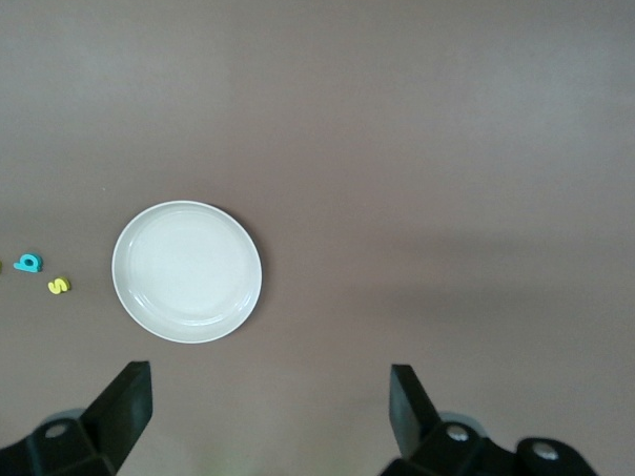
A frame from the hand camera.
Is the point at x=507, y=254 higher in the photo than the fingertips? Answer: Yes.
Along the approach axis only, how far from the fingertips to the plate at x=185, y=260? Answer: Approx. 0.394 m.
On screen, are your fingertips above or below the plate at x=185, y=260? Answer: In the shot, the fingertips are below the plate at x=185, y=260.
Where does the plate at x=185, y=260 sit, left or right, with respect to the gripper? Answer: Left, judging by the image.
